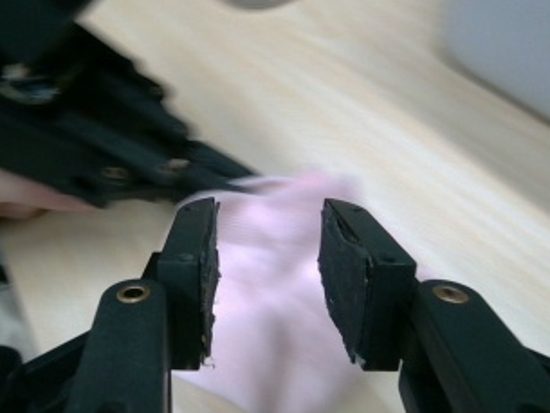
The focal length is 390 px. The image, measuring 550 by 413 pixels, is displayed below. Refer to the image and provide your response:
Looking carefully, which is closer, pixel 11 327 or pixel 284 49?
pixel 11 327

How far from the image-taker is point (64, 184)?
14.3 centimetres

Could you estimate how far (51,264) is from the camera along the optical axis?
188mm

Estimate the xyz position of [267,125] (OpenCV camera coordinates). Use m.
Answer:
(-0.005, -0.046, 0.224)

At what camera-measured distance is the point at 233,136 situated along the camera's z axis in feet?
0.728

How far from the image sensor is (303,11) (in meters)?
0.274

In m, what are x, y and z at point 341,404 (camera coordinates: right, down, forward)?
(0.024, 0.074, 0.148)

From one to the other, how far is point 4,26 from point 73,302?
0.120 m

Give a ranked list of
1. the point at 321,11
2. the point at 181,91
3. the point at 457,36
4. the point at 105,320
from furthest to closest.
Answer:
the point at 321,11
the point at 181,91
the point at 457,36
the point at 105,320

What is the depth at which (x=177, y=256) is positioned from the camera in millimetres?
74

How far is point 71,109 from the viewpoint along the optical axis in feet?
0.458

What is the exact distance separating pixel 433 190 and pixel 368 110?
0.192 ft

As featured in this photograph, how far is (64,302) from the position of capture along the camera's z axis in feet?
0.580

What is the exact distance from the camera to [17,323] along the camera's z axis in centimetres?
20.4

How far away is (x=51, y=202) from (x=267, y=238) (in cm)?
9.3

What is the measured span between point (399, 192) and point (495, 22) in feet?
0.307

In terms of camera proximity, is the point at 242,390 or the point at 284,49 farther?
the point at 284,49

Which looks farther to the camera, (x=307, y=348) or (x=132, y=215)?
(x=132, y=215)

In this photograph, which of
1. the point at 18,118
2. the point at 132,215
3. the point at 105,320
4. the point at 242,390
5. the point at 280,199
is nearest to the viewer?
the point at 105,320

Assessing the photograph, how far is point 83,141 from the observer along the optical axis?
5.40 inches

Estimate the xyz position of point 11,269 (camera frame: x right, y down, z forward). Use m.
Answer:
(-0.135, 0.032, 0.188)

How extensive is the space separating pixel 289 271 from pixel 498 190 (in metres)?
0.105
